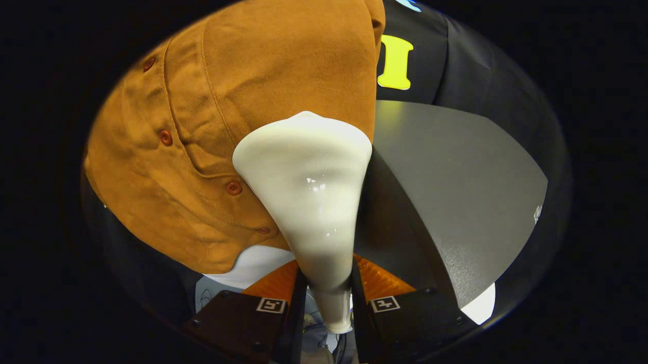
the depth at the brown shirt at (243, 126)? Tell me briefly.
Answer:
The estimated depth of the brown shirt at (243, 126) from the camera is 106 mm.
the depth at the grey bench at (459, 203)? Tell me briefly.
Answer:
The estimated depth of the grey bench at (459, 203) from the camera is 109 mm.
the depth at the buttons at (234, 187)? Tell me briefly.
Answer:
The estimated depth of the buttons at (234, 187) from the camera is 133 mm.
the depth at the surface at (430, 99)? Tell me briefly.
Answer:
The estimated depth of the surface at (430, 99) from the camera is 659 mm.
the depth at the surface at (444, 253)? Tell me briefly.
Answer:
The estimated depth of the surface at (444, 253) from the camera is 82 mm.
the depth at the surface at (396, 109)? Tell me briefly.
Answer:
The estimated depth of the surface at (396, 109) from the camera is 218 mm.
